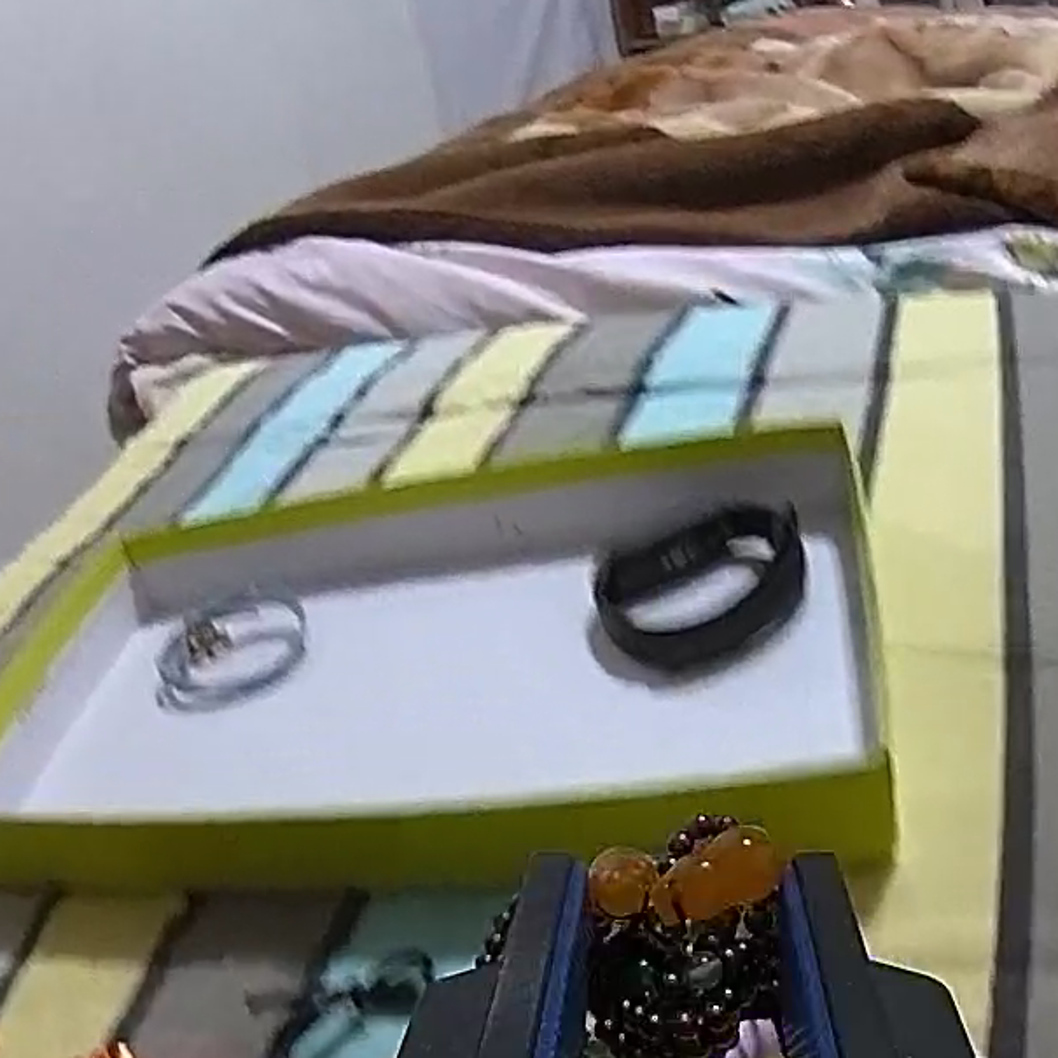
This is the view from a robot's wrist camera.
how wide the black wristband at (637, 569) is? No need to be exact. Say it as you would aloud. six centimetres
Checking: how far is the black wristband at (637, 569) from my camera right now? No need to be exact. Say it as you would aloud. thirty-two centimetres
